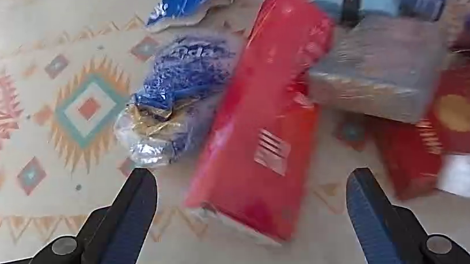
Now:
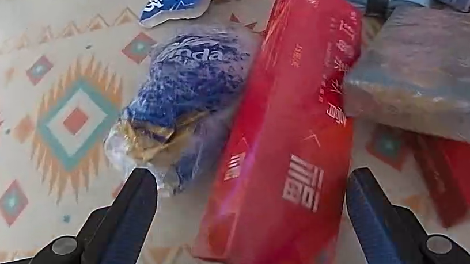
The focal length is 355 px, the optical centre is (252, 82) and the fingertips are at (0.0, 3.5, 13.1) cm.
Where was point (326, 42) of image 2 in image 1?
[298, 44]
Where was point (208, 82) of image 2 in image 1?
[200, 74]
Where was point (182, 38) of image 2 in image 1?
[181, 39]
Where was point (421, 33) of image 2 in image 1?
[382, 36]
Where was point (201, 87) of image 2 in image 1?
[194, 78]
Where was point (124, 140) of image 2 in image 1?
[131, 119]
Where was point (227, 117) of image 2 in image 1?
[215, 102]
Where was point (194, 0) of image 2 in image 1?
[193, 9]
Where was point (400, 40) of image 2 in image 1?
[361, 42]
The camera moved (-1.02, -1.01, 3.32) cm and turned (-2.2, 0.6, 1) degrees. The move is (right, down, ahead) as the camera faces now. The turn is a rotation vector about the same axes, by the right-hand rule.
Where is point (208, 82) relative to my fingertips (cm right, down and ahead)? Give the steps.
Match in image 1: (200, 74)
Lens distortion: small
With the camera's turn undone = (200, 74) rotated by (2.2, -0.6, -1) degrees = (196, 61)
Disparity in y = 61 - 82 = -21 px
Pixels from centre = 61 - 82 = -21 px
Depth = (focal length * move down - pixels from centre * move ahead) / disparity = (355 * (-1.01) - (-21) * 3.32) / (-21) = (-358.55 - (-69.72)) / (-21) = -288.83 / (-21) = 13.8 cm
Right of the camera = (x - centre x) * depth / focal length = (208 - 252) * 13.8 / 355 = -1.7 cm
Down from the camera = (y - centre y) * depth / focal length = (82 - 82) * 13.8 / 355 = 0.0 cm
From the fingertips = (right, down, depth) - fingertips = (-1.7, 0.0, 13.8) - (0.0, 3.5, 13.1) = (-1.7, -3.5, 0.7) cm
Between the fingers? no
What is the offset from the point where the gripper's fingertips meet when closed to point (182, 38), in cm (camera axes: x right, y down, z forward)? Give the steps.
Match in image 1: (181, 39)
Lens distortion: too large to triangulate
Estimated depth ~ 15.7 cm
Right of the camera = (x - centre x) * depth / focal length = (182 - 252) * 15.7 / 355 = -3.1 cm
Down from the camera = (y - centre y) * depth / focal length = (38 - 82) * 15.7 / 355 = -1.9 cm
From the fingertips = (right, down, depth) - fingertips = (-3.1, -1.9, 15.7) - (0.0, 3.5, 13.1) = (-3.1, -5.4, 2.6) cm
Between the fingers? no
